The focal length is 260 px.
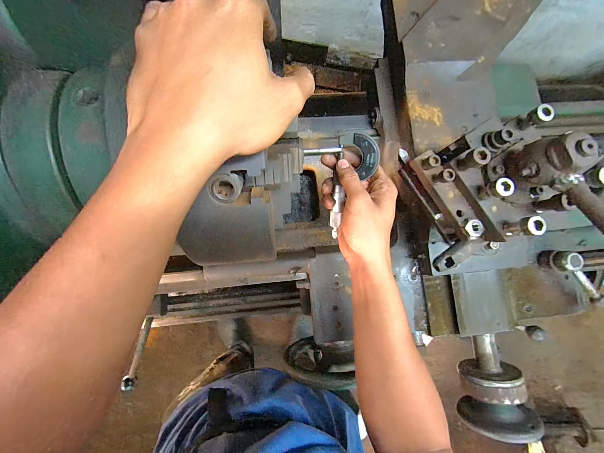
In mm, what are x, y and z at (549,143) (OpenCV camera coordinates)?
(225, -75, 236)

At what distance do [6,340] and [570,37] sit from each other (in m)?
2.000

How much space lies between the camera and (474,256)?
0.405 metres

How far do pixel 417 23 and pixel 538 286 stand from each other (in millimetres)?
495

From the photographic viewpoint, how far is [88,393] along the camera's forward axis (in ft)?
0.527

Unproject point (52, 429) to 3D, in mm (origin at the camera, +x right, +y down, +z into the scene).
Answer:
(-143, 117, 150)

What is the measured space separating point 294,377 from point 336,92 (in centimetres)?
141.1

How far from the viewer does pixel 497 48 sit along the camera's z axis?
44.7 centimetres

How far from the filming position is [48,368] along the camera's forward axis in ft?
0.445

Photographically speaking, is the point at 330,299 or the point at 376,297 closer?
the point at 376,297

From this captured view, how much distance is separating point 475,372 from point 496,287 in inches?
5.65

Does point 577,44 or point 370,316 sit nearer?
point 370,316

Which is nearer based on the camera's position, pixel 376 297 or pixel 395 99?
pixel 376 297

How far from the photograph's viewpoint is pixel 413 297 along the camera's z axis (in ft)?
1.425

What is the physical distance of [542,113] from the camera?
271 millimetres

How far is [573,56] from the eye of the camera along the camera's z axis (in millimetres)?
1306

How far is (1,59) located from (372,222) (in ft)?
1.130

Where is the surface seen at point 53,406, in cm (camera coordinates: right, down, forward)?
(-13.8, 10.0, 14.4)

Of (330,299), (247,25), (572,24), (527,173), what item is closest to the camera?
(247,25)

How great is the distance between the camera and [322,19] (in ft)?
4.172

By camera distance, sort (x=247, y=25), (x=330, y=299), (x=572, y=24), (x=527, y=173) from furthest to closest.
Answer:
(x=572, y=24)
(x=330, y=299)
(x=527, y=173)
(x=247, y=25)

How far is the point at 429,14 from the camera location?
17.11 inches

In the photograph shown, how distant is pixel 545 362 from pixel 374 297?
175.3cm
